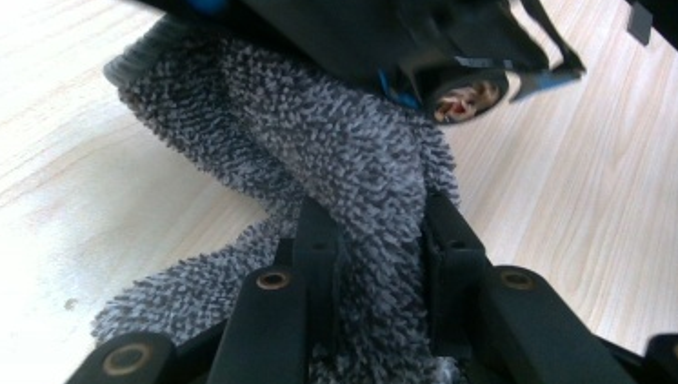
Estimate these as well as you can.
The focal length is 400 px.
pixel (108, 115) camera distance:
0.138 m
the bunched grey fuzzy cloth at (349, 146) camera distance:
0.085 m
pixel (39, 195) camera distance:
0.122 m
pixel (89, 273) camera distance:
0.120 m
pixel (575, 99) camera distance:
0.256 m
